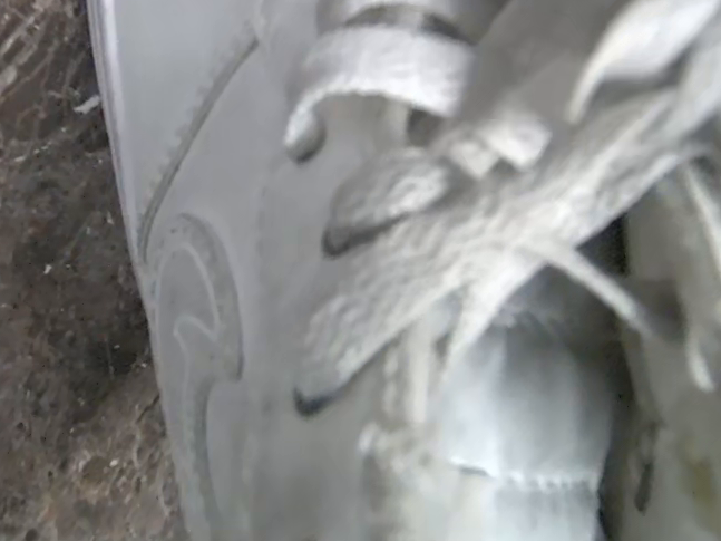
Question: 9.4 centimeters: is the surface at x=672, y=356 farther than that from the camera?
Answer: nope

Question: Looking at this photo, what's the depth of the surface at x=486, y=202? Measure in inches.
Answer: approximately 2.6 inches

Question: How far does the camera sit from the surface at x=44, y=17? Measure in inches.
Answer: approximately 6.1 inches

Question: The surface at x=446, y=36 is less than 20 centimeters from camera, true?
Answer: yep

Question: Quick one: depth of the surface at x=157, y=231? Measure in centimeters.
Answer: approximately 11.7 centimeters

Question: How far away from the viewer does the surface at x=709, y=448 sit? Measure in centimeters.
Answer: approximately 7.3 centimeters

